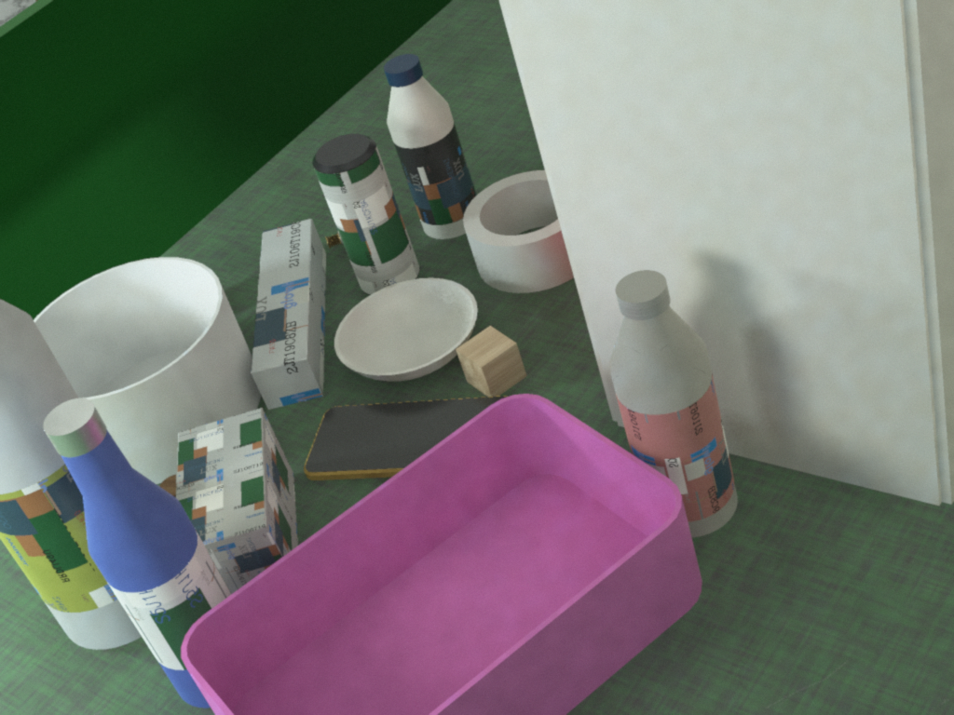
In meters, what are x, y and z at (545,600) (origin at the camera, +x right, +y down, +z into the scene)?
(0.043, 0.154, 0.911)

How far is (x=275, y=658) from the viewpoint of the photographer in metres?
0.921

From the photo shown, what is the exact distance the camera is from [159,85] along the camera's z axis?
148.6 cm

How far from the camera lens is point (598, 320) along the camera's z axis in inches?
37.55

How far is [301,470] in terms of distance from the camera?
107.1 cm

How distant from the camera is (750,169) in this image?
2.606 ft

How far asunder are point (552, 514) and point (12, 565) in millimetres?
415

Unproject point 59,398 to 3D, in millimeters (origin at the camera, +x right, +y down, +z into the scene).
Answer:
(-257, 25, 885)

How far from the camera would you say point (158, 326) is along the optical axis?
1.210m

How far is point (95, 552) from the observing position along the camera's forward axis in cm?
84.0

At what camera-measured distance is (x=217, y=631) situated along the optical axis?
88.3 centimetres

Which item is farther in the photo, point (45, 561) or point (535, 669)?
point (45, 561)

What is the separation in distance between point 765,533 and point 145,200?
84.2cm

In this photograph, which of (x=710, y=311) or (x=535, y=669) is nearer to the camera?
(x=535, y=669)

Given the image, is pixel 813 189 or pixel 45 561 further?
pixel 45 561

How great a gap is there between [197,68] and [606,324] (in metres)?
0.741

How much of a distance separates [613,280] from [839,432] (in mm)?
170
